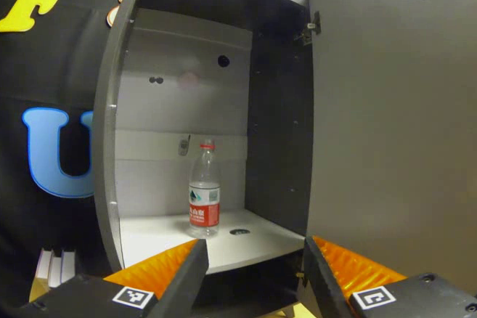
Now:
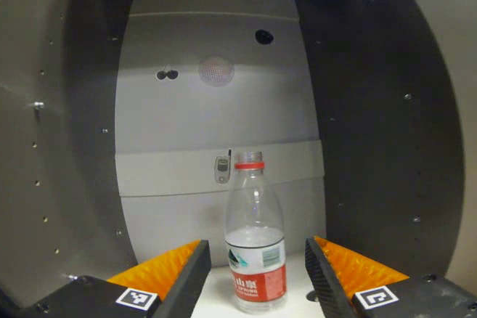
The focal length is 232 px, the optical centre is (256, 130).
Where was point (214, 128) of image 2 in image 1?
[182, 120]
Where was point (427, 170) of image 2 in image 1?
[300, 160]
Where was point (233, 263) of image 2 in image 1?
[192, 198]
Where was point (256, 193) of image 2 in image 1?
[208, 162]
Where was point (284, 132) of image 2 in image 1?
[225, 128]
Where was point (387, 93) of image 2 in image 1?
[288, 115]
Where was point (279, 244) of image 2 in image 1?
[217, 189]
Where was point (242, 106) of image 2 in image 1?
[201, 107]
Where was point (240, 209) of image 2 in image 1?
[200, 169]
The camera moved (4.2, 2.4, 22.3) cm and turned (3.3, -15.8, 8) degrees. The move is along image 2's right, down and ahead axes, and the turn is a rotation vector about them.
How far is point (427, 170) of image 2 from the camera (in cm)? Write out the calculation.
Same point in image 1: (300, 160)
Lens distortion: too large to triangulate
Estimated depth: about 19.4 cm
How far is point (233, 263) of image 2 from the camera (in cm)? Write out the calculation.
Same point in image 1: (192, 198)
Lens distortion: too large to triangulate
Estimated depth: about 21.3 cm
